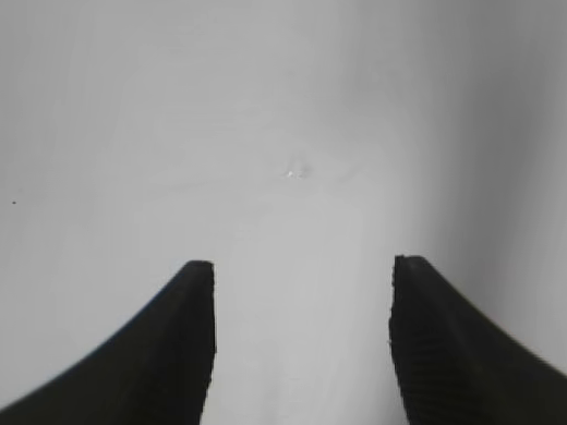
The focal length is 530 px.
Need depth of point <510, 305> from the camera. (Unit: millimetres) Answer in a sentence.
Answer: Point <510, 305> has a depth from the camera of 319 mm.
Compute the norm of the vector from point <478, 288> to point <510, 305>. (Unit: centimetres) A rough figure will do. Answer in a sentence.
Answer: The segment joining point <478, 288> and point <510, 305> has a length of 2 cm.
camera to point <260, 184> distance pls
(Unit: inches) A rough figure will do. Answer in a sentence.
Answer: The distance from the camera to point <260, 184> is 13 in.
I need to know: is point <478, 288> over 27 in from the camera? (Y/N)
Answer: N.
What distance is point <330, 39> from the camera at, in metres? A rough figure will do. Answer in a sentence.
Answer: The depth of point <330, 39> is 0.31 m.
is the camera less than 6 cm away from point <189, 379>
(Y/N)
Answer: N.
